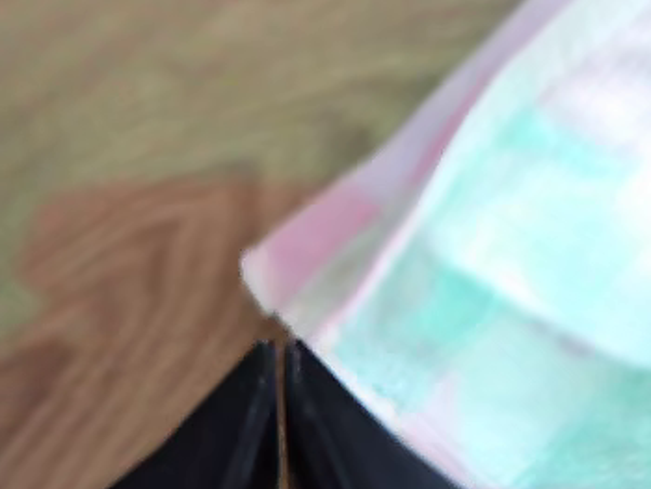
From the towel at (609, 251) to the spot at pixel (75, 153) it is 13 cm.
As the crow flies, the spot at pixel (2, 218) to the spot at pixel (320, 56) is 9 cm.
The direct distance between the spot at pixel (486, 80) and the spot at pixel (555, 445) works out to 9 cm.
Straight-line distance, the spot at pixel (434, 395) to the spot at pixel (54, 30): 14 cm.
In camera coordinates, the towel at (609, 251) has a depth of 20 cm.
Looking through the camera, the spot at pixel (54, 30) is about 22 cm away.
